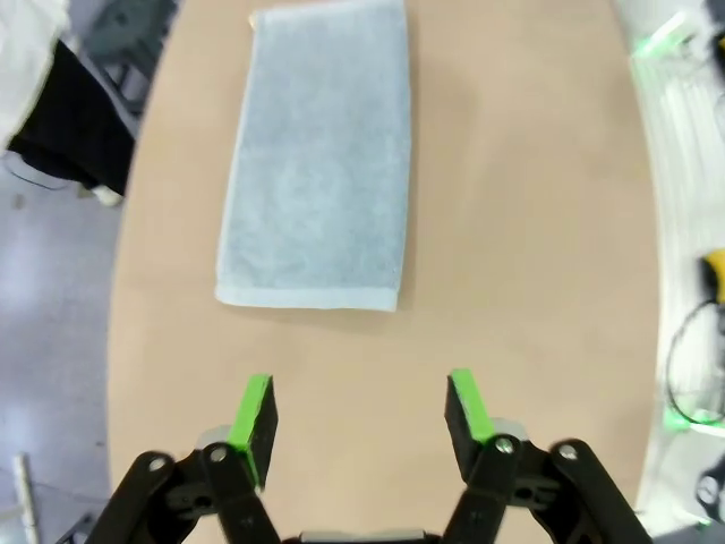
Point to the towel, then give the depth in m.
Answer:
(316,170), 0.392 m

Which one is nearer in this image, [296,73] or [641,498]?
[296,73]

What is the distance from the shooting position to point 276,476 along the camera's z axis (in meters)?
0.36

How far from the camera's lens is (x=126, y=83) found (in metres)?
1.36

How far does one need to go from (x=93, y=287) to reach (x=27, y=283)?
405mm

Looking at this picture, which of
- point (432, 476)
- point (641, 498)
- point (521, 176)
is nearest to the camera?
point (432, 476)

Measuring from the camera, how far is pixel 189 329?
0.38 metres

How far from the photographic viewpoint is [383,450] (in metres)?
0.36

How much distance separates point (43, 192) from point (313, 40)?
1.62 meters

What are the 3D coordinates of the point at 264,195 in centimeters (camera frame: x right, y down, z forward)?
(-9.4, -8.2, 39.1)

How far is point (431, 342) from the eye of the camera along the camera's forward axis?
1.222 ft

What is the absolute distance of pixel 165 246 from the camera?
1.285 ft

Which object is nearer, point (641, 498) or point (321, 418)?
point (321, 418)

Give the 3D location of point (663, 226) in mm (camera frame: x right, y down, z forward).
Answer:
(474, -83, 517)

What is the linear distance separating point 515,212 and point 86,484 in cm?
174.8

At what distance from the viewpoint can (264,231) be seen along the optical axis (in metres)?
0.39

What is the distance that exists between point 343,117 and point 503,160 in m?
0.17

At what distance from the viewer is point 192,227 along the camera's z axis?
39.3 cm
